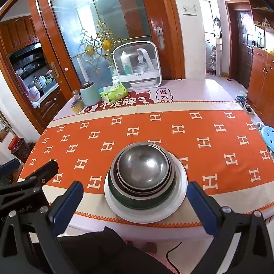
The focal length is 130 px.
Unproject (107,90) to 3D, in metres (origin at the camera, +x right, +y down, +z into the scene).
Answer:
(-0.165, -0.268, 0.687)

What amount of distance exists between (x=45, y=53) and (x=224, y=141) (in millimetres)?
1307

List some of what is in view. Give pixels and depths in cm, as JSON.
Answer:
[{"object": "green tissue box", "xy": [114, 92], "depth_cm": 68.1}, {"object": "green bowl", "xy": [131, 201], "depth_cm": 25.7}, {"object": "yellow tin", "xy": [76, 106], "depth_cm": 70.2}, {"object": "white plate", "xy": [145, 215], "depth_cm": 26.1}, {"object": "pale green canister", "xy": [89, 94], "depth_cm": 69.2}, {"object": "steel bowl", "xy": [144, 166], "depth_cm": 27.7}]

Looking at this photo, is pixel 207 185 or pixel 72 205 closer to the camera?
pixel 72 205

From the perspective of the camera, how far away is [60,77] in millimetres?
871

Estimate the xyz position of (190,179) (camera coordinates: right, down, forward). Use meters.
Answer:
(0.148, 0.116, 0.319)

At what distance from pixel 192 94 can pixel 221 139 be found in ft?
1.10

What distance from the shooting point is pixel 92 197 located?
13.14 inches

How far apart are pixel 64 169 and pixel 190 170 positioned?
0.45 meters

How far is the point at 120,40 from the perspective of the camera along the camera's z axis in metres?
0.67

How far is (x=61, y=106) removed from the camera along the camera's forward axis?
68.01 inches

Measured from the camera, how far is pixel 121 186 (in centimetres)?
26.7

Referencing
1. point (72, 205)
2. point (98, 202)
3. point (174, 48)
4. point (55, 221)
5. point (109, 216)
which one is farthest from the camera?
point (174, 48)

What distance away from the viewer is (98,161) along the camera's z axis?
0.43m

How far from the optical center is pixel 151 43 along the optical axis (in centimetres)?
57.4

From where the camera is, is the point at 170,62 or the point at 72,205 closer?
the point at 72,205

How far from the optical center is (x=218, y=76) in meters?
2.56

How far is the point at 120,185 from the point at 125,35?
0.86 m
